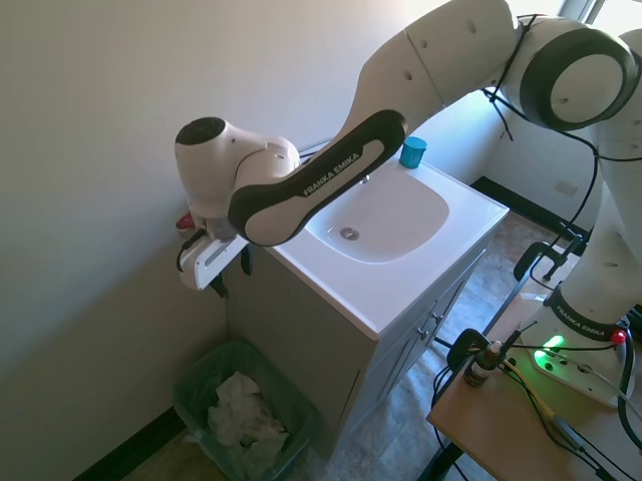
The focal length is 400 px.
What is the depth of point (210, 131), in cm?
53.6
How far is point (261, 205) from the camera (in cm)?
49.8
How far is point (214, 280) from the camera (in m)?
0.72
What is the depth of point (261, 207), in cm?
49.8
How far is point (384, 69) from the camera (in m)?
0.47
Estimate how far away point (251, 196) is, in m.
0.50
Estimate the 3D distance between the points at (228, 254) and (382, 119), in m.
0.37
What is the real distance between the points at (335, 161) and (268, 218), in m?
0.11
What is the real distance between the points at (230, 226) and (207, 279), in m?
0.11
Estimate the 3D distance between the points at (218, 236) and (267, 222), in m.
0.16
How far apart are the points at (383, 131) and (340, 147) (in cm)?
5.4
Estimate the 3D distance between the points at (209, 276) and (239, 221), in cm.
19.3
